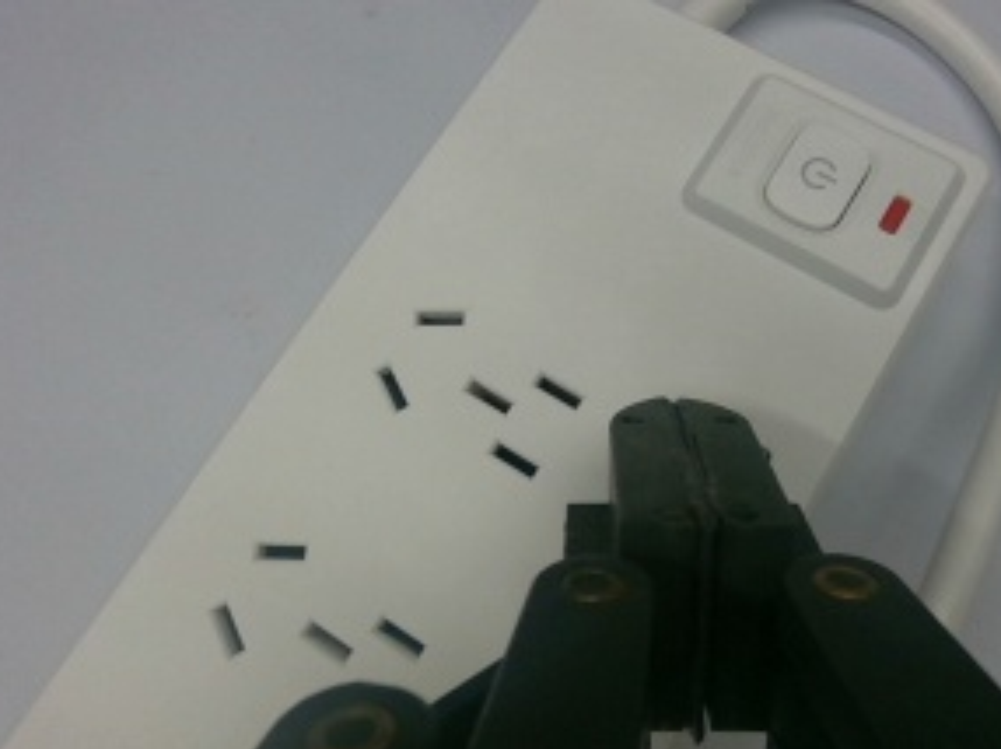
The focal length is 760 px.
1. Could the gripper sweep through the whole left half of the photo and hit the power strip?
no
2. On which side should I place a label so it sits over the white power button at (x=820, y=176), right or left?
right
